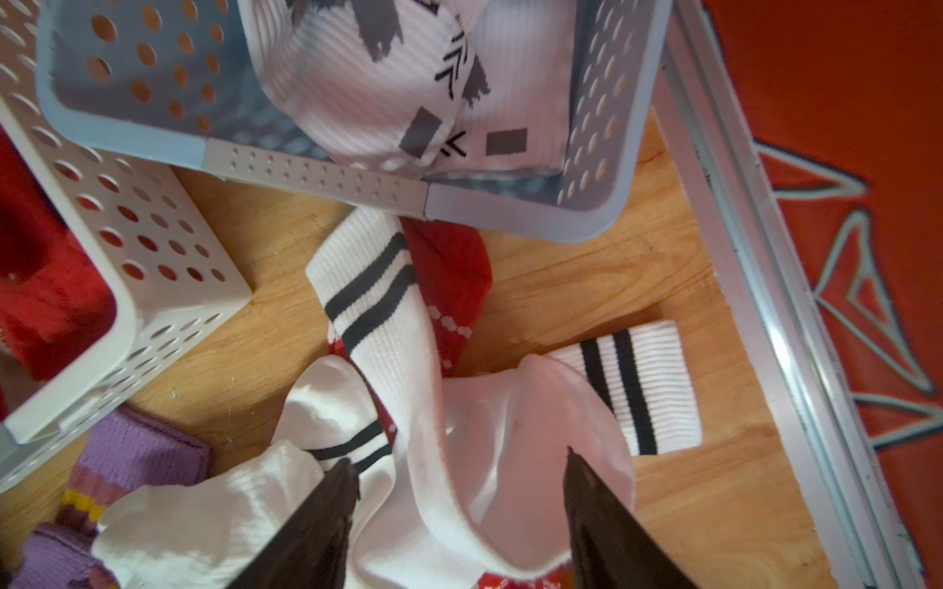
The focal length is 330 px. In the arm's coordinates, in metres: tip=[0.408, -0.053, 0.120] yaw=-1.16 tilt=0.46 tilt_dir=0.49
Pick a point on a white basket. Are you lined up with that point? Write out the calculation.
White basket: pixel (178, 287)
Going straight down, the gripper lands at: (468, 391)
Gap right in the picture ≈ -0.127 m
Gap up in the picture ≈ 0.050 m
Picture right, in the arm's axes = (cos(yaw), sin(yaw)) = (cos(-1.16), sin(-1.16)) = (0.399, -0.917)
Picture up, in the arm's axes = (-sin(yaw), cos(yaw)) = (0.917, 0.399)
Move = gap right × picture right + gap up × picture up = -0.127 × (0.399, -0.917) + 0.050 × (0.917, 0.399) = (-0.005, 0.136) m
Goal = tip + move = (0.408, -0.053) + (-0.005, 0.136) = (0.403, 0.083) m
Length of the move = √((-0.005)² + 0.136²) = 0.136 m
Lined up (within 0.02 m)? 0.136 ≥ 0.02, so no
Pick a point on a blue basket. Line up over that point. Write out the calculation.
Blue basket: pixel (119, 105)
Going straight down, the gripper lands at: (468, 391)
Gap right in the picture ≈ -0.146 m
Gap up in the picture ≈ 0.120 m
Picture right, in the arm's axes = (cos(yaw), sin(yaw)) = (cos(-1.16), sin(-1.16)) = (0.399, -0.917)
Picture up, in the arm's axes = (-sin(yaw), cos(yaw)) = (0.917, 0.399)
Move = gap right × picture right + gap up × picture up = -0.146 × (0.399, -0.917) + 0.120 × (0.917, 0.399) = (0.052, 0.182) m
Goal = tip + move = (0.408, -0.053) + (0.052, 0.182) = (0.460, 0.129) m
Length of the move = √(0.052² + 0.182²) = 0.189 m
Already lined up (within 0.02 m)? 0.189 ≥ 0.02, so no
